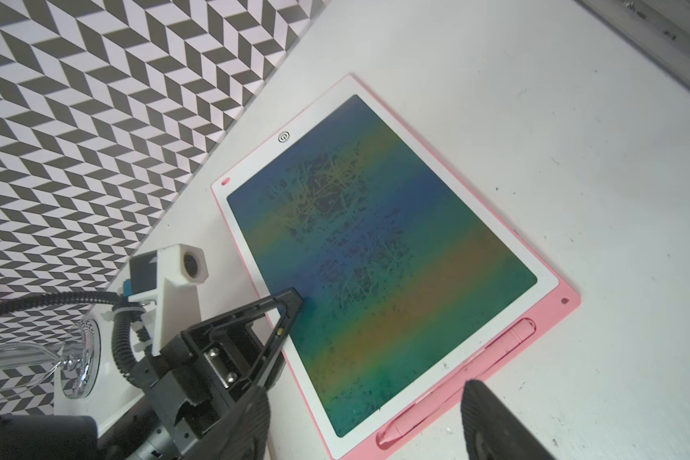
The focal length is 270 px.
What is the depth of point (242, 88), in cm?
39.1
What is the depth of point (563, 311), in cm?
17.6
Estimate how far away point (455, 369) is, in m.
0.198
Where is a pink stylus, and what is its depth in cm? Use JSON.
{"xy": [487, 359], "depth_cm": 19.1}
